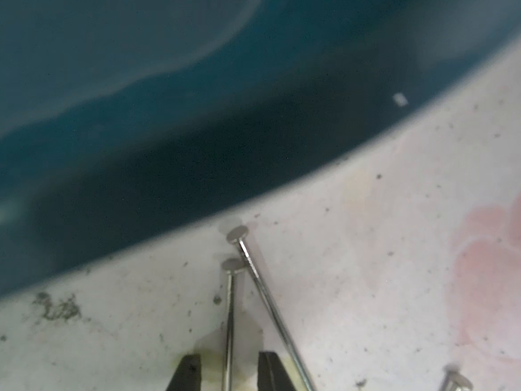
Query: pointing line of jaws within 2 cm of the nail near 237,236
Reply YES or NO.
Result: NO
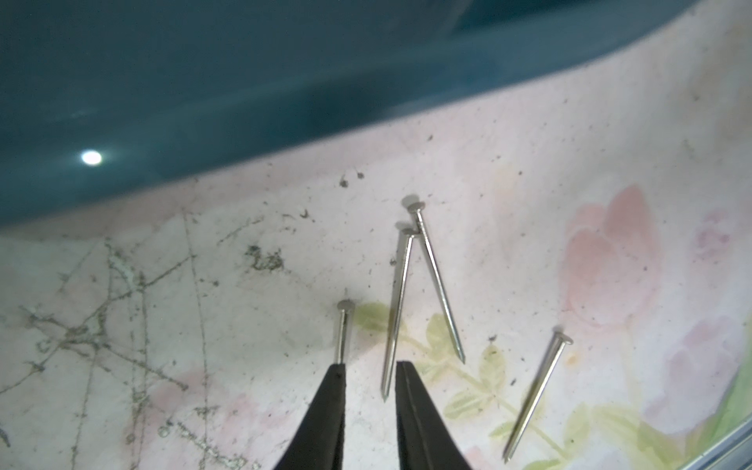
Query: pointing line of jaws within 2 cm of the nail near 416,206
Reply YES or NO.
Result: NO
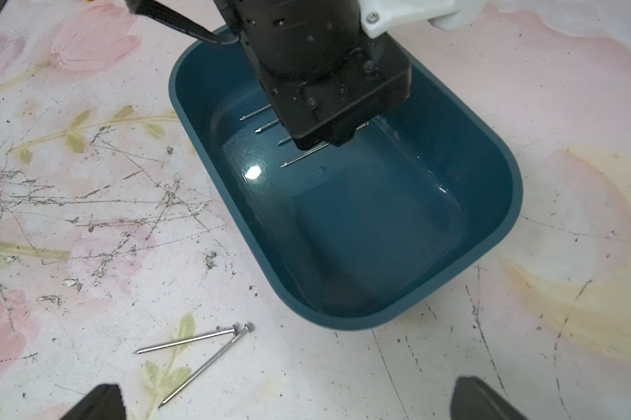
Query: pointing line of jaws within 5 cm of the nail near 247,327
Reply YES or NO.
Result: NO
